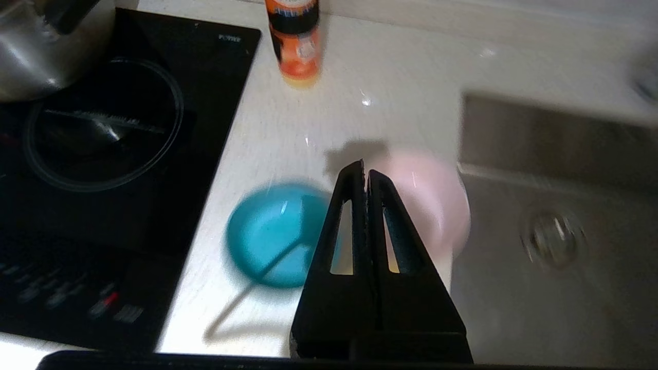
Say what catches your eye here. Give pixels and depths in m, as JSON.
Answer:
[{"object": "pale pink bowl", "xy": [427, 200], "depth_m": 0.370}]

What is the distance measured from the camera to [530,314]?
339mm

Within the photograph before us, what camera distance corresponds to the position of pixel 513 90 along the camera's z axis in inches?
17.00

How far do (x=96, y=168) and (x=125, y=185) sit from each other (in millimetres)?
40

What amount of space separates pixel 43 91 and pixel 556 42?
65.4 cm

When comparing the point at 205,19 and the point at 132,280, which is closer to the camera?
the point at 132,280

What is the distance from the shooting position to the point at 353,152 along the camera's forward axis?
38.8 centimetres

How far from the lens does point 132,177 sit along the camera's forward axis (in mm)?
367

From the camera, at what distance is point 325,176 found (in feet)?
1.231

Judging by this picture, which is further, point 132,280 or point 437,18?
point 437,18

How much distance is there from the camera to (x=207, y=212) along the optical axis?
1.169 feet

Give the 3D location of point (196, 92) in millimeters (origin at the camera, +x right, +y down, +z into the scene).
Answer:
(-165, -120, 412)

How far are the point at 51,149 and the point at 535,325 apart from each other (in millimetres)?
554

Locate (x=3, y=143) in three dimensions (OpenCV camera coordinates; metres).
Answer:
(-0.366, -0.052, 0.370)

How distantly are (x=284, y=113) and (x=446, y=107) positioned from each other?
0.202m

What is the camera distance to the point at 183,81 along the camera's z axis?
0.417 m

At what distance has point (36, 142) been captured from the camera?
374mm
